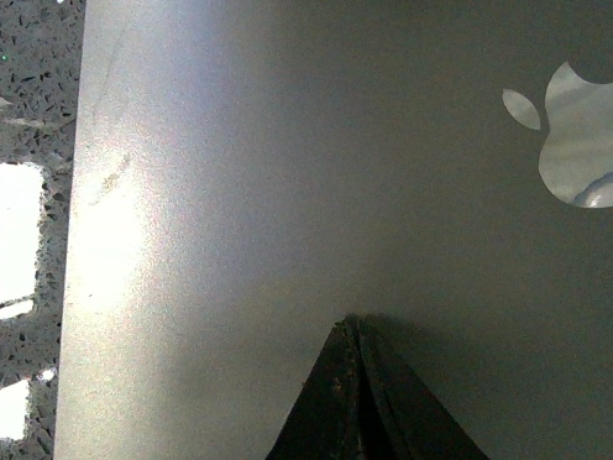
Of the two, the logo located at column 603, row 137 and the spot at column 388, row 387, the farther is the logo located at column 603, row 137.
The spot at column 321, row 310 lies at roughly 10 cm from the camera.
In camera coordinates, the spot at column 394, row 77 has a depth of 10 cm.
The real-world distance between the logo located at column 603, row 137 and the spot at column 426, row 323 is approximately 5 cm.
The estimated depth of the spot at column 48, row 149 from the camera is 11 cm.
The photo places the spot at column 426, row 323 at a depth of 10 cm.
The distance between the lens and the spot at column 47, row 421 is 11 cm.
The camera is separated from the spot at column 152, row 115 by 10 cm.
